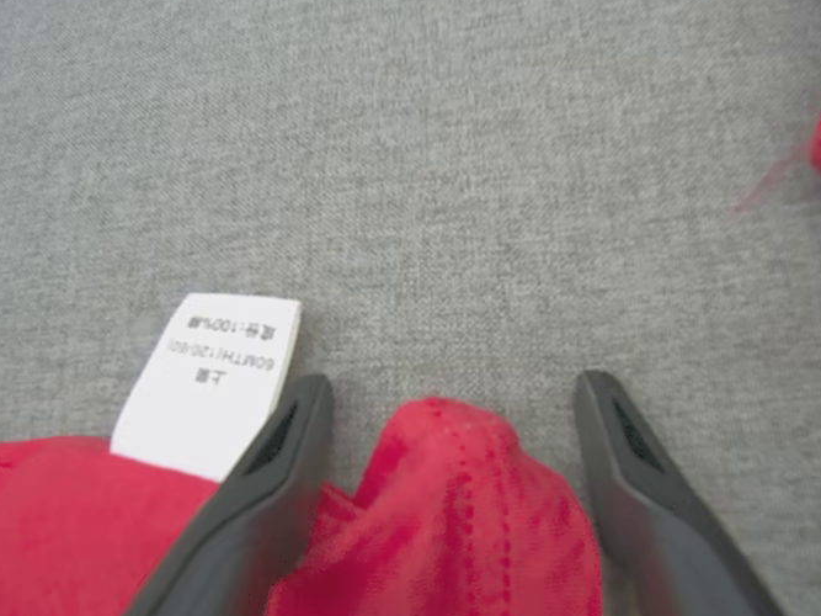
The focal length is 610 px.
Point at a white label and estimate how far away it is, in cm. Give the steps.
Pixel: (207, 388)
Opposite edges: (167, 467), (257, 297)
Apparent size = √((257 − 167)² + (467 − 297)²) = 192 px
Real size ≈ 3.1 cm
Distance from the camera = focal length × real size ÷ apparent size = 610 × 3.1 ÷ 192 = 9.8 cm
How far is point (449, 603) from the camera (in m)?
0.08
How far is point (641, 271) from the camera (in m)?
0.10
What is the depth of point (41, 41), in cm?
16.7
